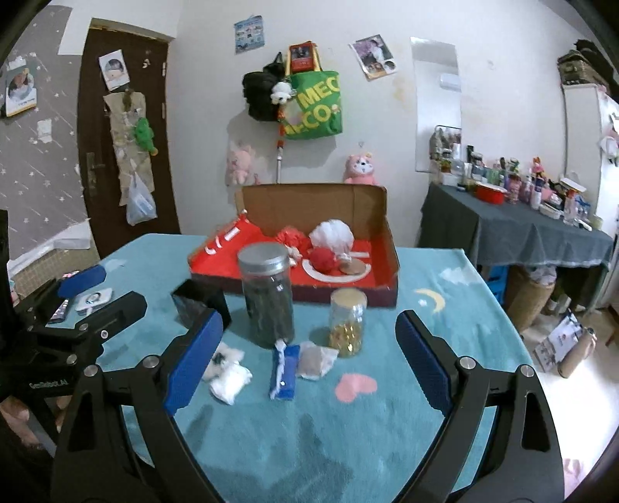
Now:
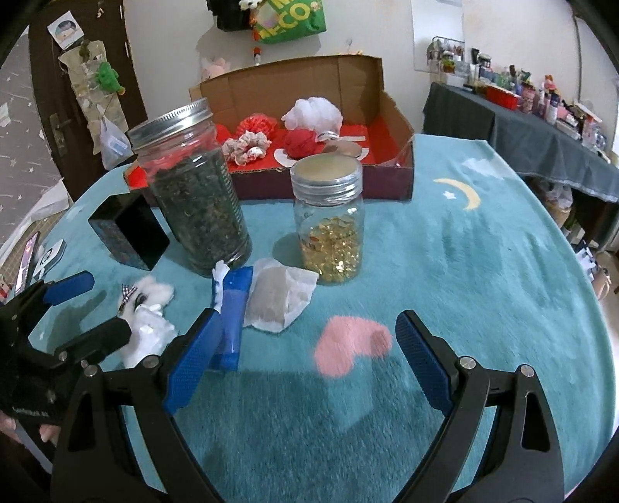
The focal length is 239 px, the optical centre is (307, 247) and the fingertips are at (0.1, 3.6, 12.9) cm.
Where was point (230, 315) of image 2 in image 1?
[288, 370]
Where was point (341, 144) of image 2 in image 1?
[352, 263]
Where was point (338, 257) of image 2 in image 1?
[349, 343]
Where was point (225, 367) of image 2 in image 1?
[285, 397]
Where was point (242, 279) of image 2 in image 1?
[294, 352]
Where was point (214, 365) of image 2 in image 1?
[279, 395]
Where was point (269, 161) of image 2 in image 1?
[301, 271]
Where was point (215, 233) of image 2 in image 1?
[279, 324]
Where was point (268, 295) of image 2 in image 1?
[310, 361]
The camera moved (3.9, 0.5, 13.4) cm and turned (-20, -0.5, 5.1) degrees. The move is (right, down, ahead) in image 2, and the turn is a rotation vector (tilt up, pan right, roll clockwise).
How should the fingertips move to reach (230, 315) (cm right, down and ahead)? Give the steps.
Same point in image 1: (288, 370)
Lens distortion: too large to triangulate
Estimated depth ≈ 13.9 cm
Right of the camera ≈ -4.8 cm
Down from the camera ≈ 4.2 cm
From the fingertips = (right, down, depth) − fingertips = (-4.8, 4.2, 13.9) − (0.1, 3.6, 12.9) = (-4.9, 0.6, 1.0) cm
Between the fingers? maybe
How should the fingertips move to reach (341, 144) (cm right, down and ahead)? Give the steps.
Same point in image 1: (352, 263)
Lens distortion: too large to triangulate
Estimated depth ≈ 30.5 cm
Right of the camera ≈ 4.7 cm
Down from the camera ≈ -14.1 cm
From the fingertips = (right, down, depth) − fingertips = (4.7, -14.1, 30.5) − (0.1, 3.6, 12.9) = (4.6, -17.7, 17.6) cm
Between the fingers? no
